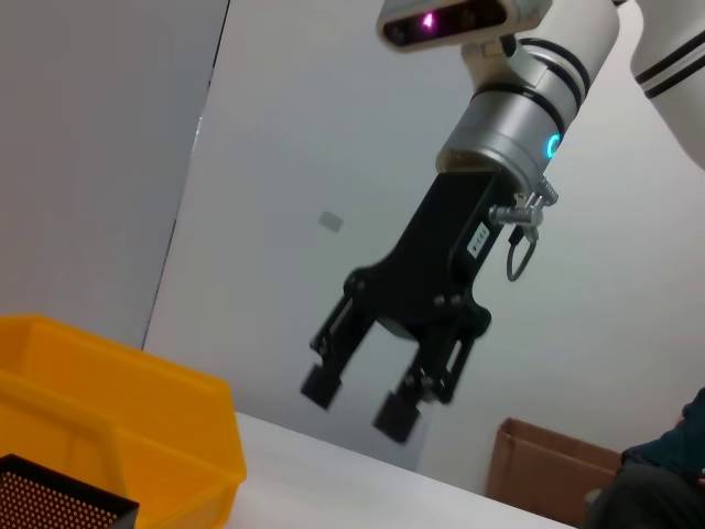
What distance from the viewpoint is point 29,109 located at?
1.837 ft

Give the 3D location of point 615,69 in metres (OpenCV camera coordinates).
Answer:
(1.053, -0.774, 2.644)

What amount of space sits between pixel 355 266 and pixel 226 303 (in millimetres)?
179

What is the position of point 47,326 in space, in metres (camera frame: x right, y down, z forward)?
(-0.241, 0.048, 0.550)

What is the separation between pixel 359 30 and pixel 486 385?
6.743 feet

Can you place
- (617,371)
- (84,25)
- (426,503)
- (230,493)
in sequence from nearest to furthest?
(230,493)
(84,25)
(426,503)
(617,371)

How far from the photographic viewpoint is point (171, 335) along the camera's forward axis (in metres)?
0.90

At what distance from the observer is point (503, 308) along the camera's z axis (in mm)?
2667

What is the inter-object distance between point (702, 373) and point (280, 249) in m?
2.39

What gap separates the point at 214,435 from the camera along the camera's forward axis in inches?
19.81

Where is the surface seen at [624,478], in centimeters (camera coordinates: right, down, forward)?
(70.0, 53.0, 170.3)

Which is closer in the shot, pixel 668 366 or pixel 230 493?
pixel 230 493

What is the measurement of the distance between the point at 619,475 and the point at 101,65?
1593 mm

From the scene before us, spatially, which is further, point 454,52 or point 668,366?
point 668,366

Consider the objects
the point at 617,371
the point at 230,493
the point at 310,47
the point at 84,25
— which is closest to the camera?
the point at 230,493

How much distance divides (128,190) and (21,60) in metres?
0.23

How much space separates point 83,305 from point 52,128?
21.5 cm

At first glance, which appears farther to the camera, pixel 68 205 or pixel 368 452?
pixel 368 452

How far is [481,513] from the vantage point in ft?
2.34

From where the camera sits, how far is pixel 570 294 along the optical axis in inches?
104.86

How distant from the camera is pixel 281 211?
88.7 centimetres

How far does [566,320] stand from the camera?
2.67 m

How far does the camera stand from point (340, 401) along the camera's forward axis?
91.5cm
